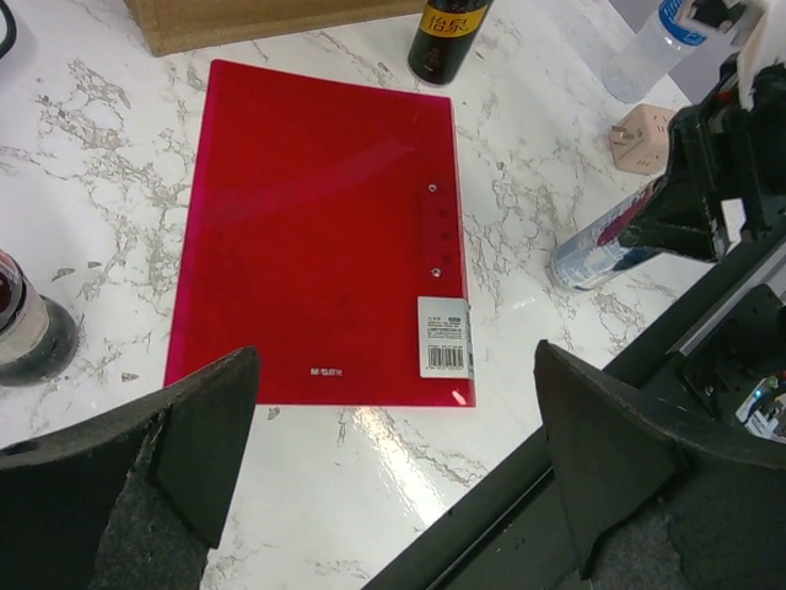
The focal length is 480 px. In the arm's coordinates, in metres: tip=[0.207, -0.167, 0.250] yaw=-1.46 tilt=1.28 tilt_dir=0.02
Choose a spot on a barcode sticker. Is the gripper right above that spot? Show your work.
Barcode sticker: pixel (443, 316)
Spot straight below the gripper: (305, 438)
Error right in the picture: about 0.110 m
Error up in the picture: about 0.104 m
Picture right, in the arm's axes = (cos(yaw), sin(yaw)) = (cos(-1.46), sin(-1.46)) = (0.111, -0.994)
Picture up, in the arm's axes = (-sin(yaw), cos(yaw)) = (0.994, 0.111)
Move = error right * picture right + error up * picture up = 0.110 * (0.111, -0.994) + 0.104 * (0.994, 0.111) = (0.116, -0.098) m
Target = tip + move = (0.207, -0.167) + (0.116, -0.098) = (0.323, -0.265) m
Length of the move = sqrt(0.116^2 + (-0.098)^2) = 0.152 m
Lined up (within 0.02 m)? 0.152 >= 0.02, so no
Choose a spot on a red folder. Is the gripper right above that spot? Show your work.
Red folder: pixel (323, 232)
Spot straight below the gripper: (305, 438)
Error right in the picture: about 0.003 m
Error up in the picture: about 0.172 m
Picture right, in the arm's axes = (cos(yaw), sin(yaw)) = (cos(-1.46), sin(-1.46)) = (0.111, -0.994)
Picture up, in the arm's axes = (-sin(yaw), cos(yaw)) = (0.994, 0.111)
Move = error right * picture right + error up * picture up = 0.003 * (0.111, -0.994) + 0.172 * (0.994, 0.111) = (0.171, 0.016) m
Target = tip + move = (0.207, -0.167) + (0.171, 0.016) = (0.378, -0.151) m
Length of the move = sqrt(0.171^2 + 0.016^2) = 0.172 m
Lined up (within 0.02 m)? 0.172 >= 0.02, so no
